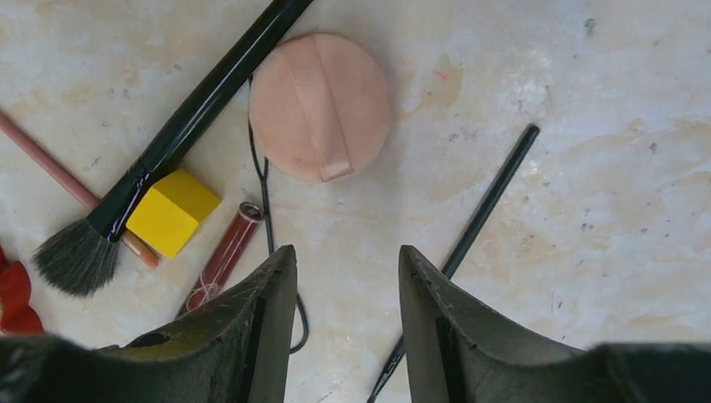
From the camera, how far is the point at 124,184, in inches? 7.7 inches.
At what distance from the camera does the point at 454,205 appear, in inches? 7.6 inches.
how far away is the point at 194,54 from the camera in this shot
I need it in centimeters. 18.2 centimeters.
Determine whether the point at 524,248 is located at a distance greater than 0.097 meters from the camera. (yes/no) Yes.
